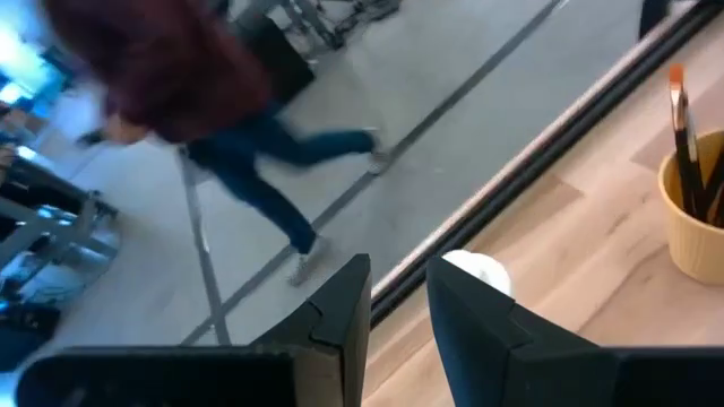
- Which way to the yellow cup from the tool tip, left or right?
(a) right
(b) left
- (a) right
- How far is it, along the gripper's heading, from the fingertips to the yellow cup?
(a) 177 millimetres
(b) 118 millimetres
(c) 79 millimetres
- (b) 118 millimetres
